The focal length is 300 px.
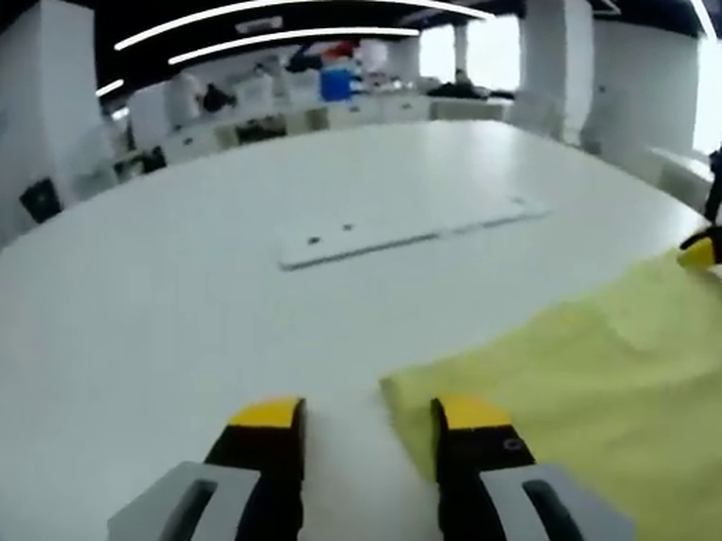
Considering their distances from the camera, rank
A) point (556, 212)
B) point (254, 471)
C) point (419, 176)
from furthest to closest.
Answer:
point (419, 176) → point (556, 212) → point (254, 471)

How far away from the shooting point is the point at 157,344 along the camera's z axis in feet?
0.524

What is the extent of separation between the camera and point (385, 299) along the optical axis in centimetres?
18.5

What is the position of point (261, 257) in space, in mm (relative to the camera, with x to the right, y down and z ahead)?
(-81, -11, 236)

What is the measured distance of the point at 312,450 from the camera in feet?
0.358

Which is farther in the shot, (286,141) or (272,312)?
(286,141)

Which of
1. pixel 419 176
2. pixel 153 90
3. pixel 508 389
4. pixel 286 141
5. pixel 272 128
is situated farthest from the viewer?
pixel 272 128

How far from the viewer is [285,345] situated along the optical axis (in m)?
0.159

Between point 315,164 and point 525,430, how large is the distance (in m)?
0.449

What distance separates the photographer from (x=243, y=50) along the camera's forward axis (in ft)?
15.344

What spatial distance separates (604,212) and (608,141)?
4624mm

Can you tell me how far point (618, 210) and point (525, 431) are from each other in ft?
1.201

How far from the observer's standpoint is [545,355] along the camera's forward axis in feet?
0.436

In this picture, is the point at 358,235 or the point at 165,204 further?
the point at 165,204

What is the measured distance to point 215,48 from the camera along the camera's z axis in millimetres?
4456

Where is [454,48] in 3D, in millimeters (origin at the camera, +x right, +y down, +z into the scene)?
(1854, -4465, 4595)

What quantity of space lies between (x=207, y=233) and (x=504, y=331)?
0.284 metres

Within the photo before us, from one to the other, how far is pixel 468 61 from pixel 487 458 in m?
6.570

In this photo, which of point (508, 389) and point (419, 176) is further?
point (419, 176)

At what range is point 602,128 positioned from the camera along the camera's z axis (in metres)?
2.947

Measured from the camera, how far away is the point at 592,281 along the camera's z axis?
180mm

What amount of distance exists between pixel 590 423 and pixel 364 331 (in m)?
0.130

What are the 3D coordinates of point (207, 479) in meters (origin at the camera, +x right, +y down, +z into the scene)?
(-0.039, 0.053, 0.055)
